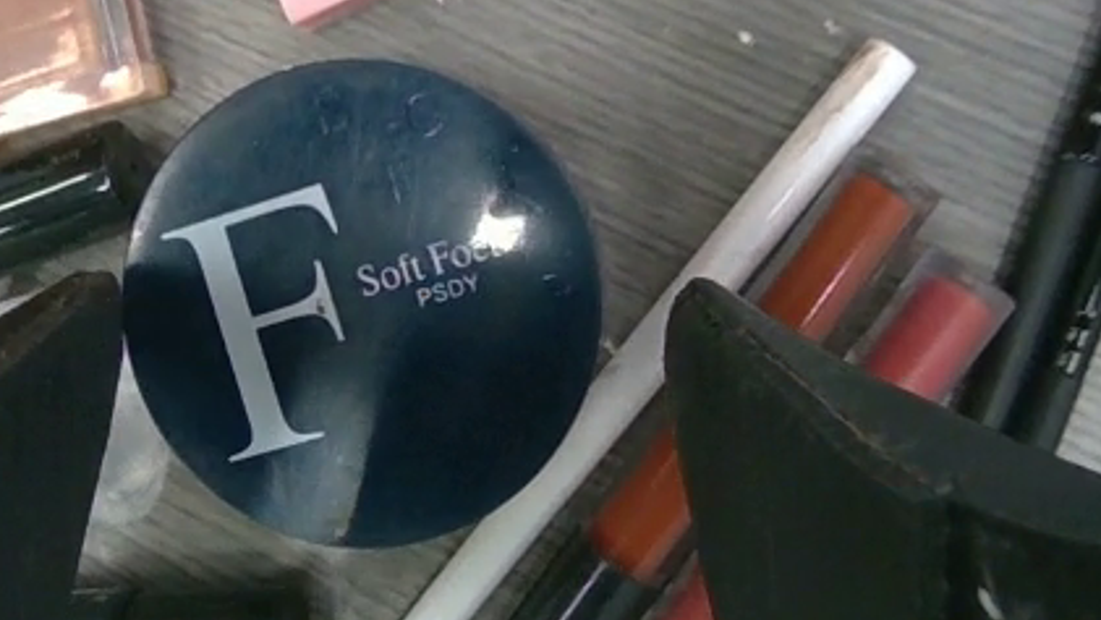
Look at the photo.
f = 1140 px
- Pulling the round dark compact toward the side edge of the photo it's closest to: left or right?
= left
- After a vertical flip of this frame, where would the round dark compact appear: right or left?
= left
